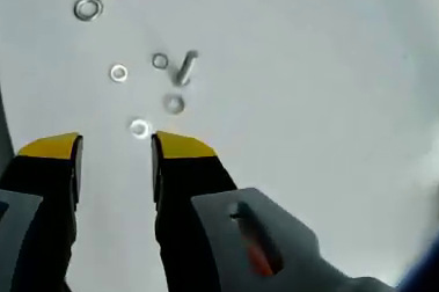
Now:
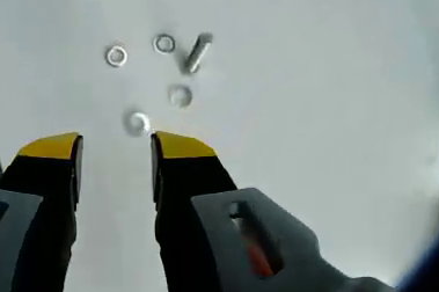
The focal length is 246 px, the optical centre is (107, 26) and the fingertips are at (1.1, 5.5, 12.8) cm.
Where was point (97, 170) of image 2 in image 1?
[98, 171]
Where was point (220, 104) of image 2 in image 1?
[209, 111]
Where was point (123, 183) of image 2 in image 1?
[126, 181]
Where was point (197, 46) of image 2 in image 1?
[186, 62]
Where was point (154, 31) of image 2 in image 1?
[150, 51]
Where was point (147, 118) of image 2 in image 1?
[146, 124]
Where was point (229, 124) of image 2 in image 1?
[218, 127]
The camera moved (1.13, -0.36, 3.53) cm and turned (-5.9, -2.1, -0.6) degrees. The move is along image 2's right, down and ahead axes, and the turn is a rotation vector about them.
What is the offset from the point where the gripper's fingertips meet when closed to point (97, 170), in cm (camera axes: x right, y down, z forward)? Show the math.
Same point in image 1: (98, 171)
Lens distortion: noticeable, but triangulation still works here
Corrected for the turn = (98, 171) rotated by (5.9, 2.1, 0.6) degrees = (106, 139)
Disparity in y = 139 - 170 = -31 px
Pixels from centre = 139 - 26 = 113 px
Depth = (focal length × move down - pixels from centre × move ahead) / disparity = (246 × (-0.36) - 113 × 3.53) / (-31) = (-88.56 - 398.89) / (-31) = -487.45 / (-31) = 15.7 cm
Right of the camera ≈ -0.7 cm
Down from the camera ≈ 10.6 cm
Offset = (right, down, depth) - fingertips = (-0.7, 10.6, 15.7) - (1.1, 5.5, 12.8) = (-1.8, 5.1, 2.9) cm
Between the fingers? no
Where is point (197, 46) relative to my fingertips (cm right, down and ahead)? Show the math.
Same point in image 1: (186, 62)
Lens distortion: small
Corrected for the turn = (186, 62) rotated by (5.9, 2.1, 0.6) degrees = (195, 38)
Disparity in y = 38 - 46 = -8 px, too small to triangulate
Depth ≈ 15.5 cm
Right of the camera ≈ 5.9 cm
Down from the camera ≈ 1.4 cm
Offset = (right, down, depth) - fingertips = (5.9, 1.4, 15.5) - (1.1, 5.5, 12.8) = (4.8, -4.1, 2.7) cm
Between the fingers? no
